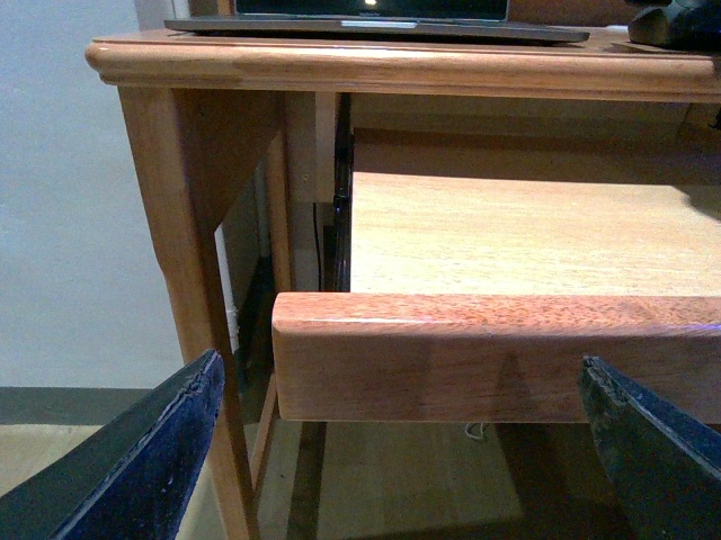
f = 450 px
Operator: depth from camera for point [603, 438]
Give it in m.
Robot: 0.092 meters
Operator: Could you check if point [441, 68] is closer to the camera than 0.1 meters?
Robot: Nope
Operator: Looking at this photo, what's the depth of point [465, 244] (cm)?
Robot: 23.2 centimeters
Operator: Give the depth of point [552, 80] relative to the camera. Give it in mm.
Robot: 282 millimeters
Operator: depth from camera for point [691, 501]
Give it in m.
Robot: 0.071 meters
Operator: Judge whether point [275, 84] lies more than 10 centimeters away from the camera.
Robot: Yep
